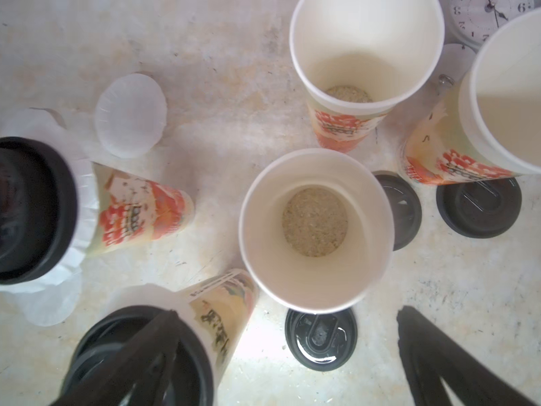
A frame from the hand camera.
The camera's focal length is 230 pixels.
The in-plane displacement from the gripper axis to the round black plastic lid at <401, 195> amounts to 5.4 inches to the right and 1.2 inches down.
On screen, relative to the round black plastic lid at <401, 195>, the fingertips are lower.
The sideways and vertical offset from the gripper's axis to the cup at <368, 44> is 2.4 inches to the right and 4.3 inches up.
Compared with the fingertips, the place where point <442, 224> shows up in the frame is higher.
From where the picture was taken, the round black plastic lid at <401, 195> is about 10.8 inches away.
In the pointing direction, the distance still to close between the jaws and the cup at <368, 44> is 5.5 inches.
